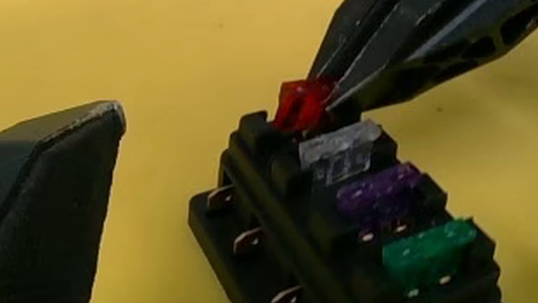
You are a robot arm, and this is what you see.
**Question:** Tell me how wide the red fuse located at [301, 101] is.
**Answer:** about 0.4 inches

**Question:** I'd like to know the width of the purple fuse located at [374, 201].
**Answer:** about 0.4 inches

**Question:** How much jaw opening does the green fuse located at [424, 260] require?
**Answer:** about 0.4 inches

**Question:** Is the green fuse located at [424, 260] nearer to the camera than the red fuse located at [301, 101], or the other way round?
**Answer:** the green fuse

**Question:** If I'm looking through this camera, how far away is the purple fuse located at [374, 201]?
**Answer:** about 5.5 inches

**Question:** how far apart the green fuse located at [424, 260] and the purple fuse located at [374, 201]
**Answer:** about 0.6 inches

